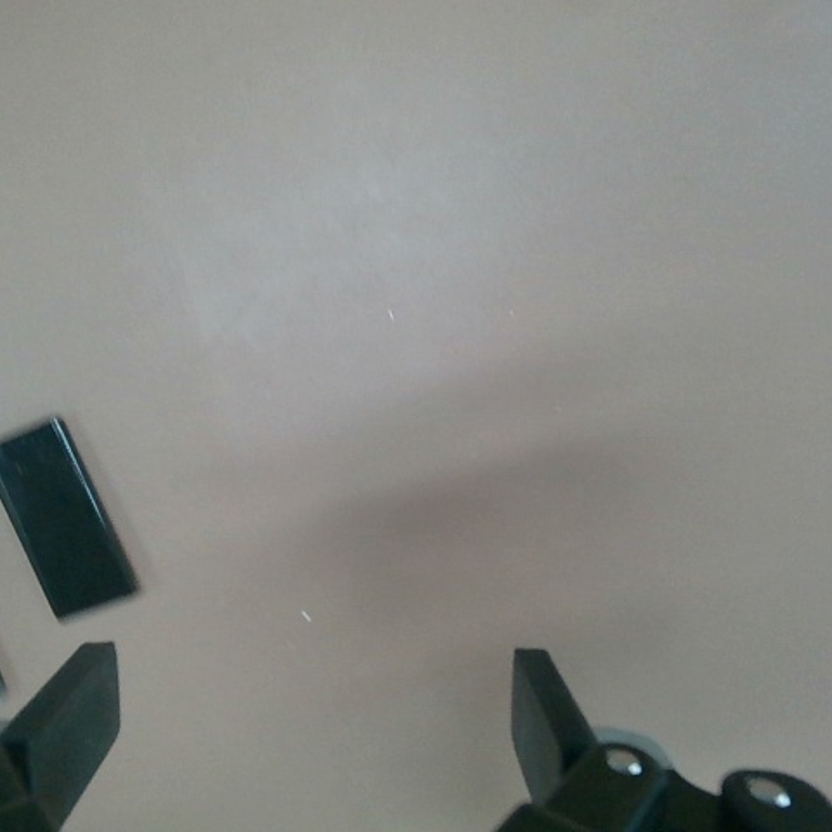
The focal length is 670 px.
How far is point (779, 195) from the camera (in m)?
0.48
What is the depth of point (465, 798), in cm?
56.3
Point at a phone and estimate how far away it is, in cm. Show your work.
Position in the image: (61, 519)
Endpoints: (19, 432), (100, 606)
Span in the image = √((100 − 19)² + (606 − 432)²) = 192 px
Real span ≈ 15.5 cm
Distance from the camera = focal length × real span / span in the image = 670 × 15.5 / 192 = 54.1 cm
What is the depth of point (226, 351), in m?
0.51
